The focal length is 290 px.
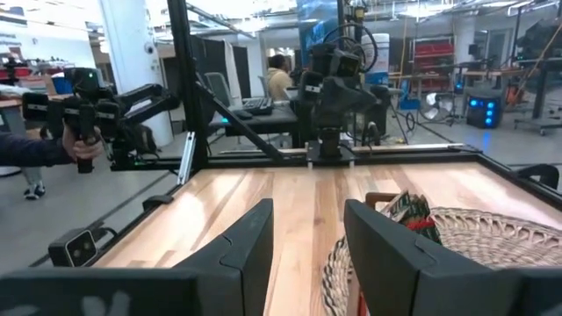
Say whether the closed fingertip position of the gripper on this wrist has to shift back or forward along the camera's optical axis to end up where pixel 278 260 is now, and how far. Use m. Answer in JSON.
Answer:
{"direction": "forward", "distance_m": 0.286}

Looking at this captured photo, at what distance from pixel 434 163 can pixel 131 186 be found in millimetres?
3078

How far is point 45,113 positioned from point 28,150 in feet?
0.332

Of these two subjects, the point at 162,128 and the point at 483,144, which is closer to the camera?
the point at 483,144

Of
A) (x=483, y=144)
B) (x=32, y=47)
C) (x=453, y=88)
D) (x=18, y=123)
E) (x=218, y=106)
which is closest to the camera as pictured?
(x=218, y=106)

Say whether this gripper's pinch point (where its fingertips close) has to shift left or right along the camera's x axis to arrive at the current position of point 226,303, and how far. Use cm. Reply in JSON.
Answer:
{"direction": "left", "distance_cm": 2.0}

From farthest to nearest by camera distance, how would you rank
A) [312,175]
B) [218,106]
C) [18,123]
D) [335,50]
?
1. [18,123]
2. [218,106]
3. [312,175]
4. [335,50]

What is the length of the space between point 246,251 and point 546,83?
540.6cm

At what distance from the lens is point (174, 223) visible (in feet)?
1.686

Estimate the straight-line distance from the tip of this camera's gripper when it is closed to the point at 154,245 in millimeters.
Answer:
417

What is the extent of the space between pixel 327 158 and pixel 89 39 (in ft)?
15.702

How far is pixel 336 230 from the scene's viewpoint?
45.9cm

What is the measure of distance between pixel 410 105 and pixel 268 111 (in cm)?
426.8

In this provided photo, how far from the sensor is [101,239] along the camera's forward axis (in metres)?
0.478

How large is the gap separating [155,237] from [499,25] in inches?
211.82

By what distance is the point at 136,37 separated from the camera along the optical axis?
3570mm

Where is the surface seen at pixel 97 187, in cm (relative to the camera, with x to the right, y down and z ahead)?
(-200.4, 30.5, 308.1)

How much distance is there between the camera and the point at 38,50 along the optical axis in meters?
3.800

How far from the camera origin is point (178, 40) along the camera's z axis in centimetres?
69.8

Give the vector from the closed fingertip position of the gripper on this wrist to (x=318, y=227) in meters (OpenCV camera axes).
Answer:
(0.050, 0.094, 0.359)

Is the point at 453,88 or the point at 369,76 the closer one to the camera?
the point at 369,76

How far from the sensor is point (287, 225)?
484 mm

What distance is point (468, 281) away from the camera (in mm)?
46

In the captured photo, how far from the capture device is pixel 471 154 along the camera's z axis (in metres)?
0.711

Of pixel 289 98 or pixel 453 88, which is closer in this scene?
pixel 289 98

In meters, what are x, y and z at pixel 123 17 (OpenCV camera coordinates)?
(-1.931, -1.726, 3.457)

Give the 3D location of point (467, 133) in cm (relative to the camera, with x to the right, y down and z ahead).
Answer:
(258.8, -35.4, 394.6)
